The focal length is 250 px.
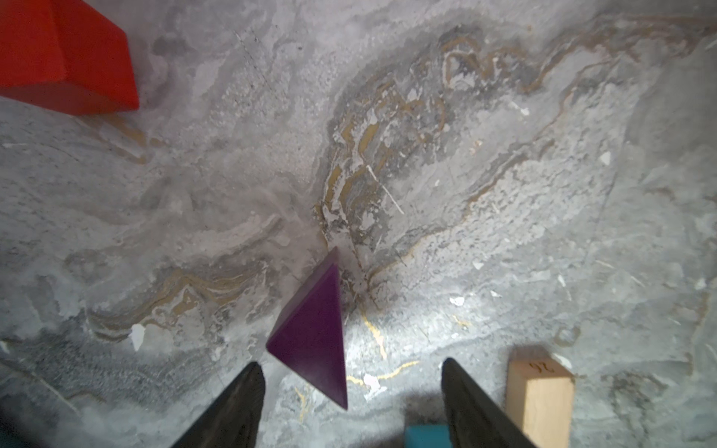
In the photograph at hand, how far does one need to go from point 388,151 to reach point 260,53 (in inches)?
2.53

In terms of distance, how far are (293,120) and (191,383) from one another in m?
0.12

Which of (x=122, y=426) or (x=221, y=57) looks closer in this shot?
(x=221, y=57)

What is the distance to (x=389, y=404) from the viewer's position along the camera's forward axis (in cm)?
12.8

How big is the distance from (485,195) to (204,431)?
0.13 metres

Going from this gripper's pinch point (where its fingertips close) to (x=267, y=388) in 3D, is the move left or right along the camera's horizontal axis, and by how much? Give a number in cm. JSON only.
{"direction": "left", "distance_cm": 4.2}

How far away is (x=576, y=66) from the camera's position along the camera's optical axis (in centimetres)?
11.0

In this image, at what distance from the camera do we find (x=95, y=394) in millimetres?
120

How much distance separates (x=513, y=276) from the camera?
12.2 cm

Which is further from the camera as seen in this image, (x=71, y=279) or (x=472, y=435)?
(x=71, y=279)

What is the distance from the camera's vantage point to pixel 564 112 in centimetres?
11.3

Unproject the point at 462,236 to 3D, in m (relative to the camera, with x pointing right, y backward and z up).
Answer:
(0.052, -0.118, -0.004)

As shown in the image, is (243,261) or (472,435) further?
(243,261)

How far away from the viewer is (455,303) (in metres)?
0.12

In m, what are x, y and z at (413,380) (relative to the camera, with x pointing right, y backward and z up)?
(0.031, -0.127, -0.072)

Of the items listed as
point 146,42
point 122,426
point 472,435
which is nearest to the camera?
point 472,435

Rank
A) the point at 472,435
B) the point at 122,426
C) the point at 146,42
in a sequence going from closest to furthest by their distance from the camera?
1. the point at 472,435
2. the point at 146,42
3. the point at 122,426

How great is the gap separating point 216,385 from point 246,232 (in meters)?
0.07

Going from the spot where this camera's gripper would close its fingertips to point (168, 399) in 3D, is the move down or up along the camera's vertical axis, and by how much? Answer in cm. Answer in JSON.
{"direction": "down", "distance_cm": 2.7}

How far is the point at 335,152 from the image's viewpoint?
11.0cm

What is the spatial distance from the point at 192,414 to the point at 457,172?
6.58 inches

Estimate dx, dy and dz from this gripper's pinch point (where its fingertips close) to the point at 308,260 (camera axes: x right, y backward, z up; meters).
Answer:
(-0.020, -0.021, 0.037)

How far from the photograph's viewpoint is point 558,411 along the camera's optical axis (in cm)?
11.8

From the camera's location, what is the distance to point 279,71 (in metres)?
0.10

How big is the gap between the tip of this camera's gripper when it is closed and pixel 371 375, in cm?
3.6

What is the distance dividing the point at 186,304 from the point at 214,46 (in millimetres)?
105

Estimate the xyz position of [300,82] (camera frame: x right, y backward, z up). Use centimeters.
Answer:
(-2.2, -10.5, 5.7)
